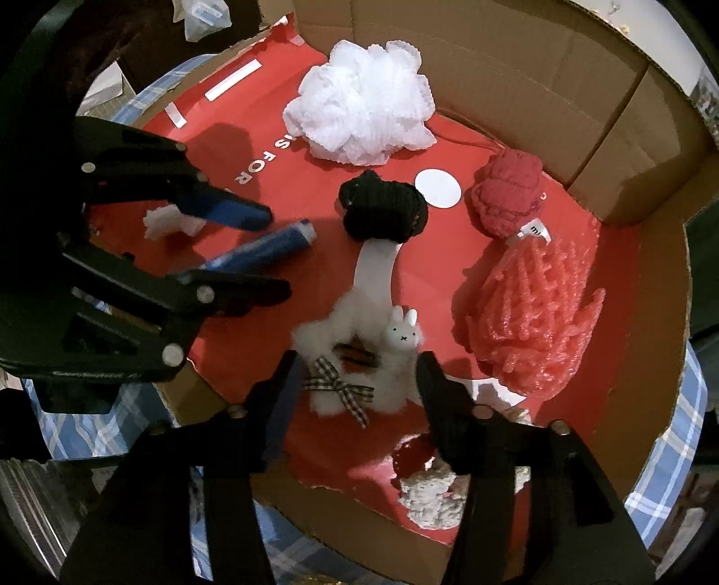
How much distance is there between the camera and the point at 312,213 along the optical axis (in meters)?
0.164

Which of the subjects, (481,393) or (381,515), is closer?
(381,515)

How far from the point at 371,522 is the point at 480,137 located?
0.857ft

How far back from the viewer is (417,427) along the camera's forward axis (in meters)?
0.124

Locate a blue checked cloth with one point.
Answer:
[674, 450]

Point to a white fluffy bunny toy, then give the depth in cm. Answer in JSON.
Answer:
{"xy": [359, 355], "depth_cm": 12.6}

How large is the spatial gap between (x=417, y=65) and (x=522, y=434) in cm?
19.4

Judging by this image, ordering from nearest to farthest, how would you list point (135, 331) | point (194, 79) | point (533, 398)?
point (135, 331) → point (533, 398) → point (194, 79)

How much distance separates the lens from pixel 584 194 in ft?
0.496

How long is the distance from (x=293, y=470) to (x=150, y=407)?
0.110m

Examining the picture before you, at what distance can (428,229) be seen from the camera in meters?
0.159

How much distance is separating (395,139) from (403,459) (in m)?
0.170

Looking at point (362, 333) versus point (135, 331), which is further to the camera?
point (362, 333)

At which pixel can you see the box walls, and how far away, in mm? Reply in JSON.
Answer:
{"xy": [517, 76], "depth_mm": 121}

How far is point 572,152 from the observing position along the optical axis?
0.446ft

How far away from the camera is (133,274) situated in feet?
0.238

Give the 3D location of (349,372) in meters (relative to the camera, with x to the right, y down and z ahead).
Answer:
(-0.004, 0.039, 0.123)

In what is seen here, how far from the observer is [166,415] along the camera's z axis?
0.130 metres

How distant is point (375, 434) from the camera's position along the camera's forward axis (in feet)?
0.405

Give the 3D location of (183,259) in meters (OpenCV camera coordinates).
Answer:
(-0.115, -0.018, 0.158)
